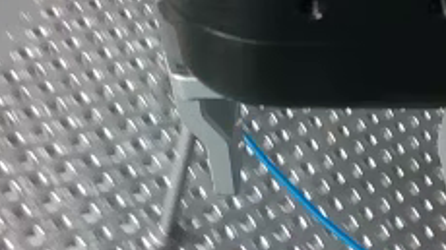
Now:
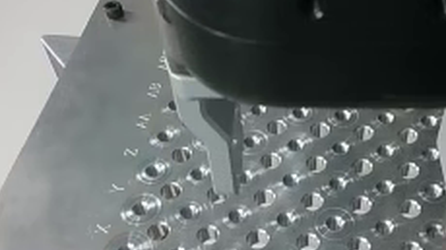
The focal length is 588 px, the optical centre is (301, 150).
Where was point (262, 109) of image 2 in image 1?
[130, 17]
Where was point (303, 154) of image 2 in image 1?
[150, 52]
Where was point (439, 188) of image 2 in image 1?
hidden
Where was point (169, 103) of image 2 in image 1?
out of view
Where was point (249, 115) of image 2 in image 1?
[119, 18]
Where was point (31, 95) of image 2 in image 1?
out of view
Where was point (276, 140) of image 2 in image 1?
[134, 39]
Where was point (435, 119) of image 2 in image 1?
hidden
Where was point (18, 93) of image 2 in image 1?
out of view
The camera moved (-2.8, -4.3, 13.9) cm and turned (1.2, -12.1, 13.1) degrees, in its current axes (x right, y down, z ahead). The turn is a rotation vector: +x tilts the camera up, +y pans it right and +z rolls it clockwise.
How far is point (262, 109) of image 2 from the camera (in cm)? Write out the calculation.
In image 1: (130, 17)
Lens distortion: small
With the camera's turn undone = (130, 17) rotated by (-1.2, 12.1, -13.1) degrees = (235, 62)
Shift in y = 62 - 109 = -47 px
Pixels from centre = 62 - 150 = -88 px
Depth = (focal length * move down - pixels from centre * move ahead) / shift = (588 * (-4.3) - (-88) * 13.9) / (-47) = (-2528.4 - (-1223.2)) / (-47) = -1305.2 / (-47) = 27.8 cm
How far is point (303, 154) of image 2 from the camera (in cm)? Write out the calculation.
In image 1: (150, 52)
Lens distortion: small
With the camera's turn undone = (150, 52) rotated by (-1.2, 12.1, -13.1) degrees = (261, 89)
Shift in y = 89 - 154 = -65 px
Pixels from centre = 89 - 150 = -61 px
Depth = (focal length * move down - pixels from centre * move ahead) / shift = (588 * (-4.3) - (-61) * 13.9) / (-65) = (-2528.4 - (-847.9)) / (-65) = -1680.5 / (-65) = 25.9 cm
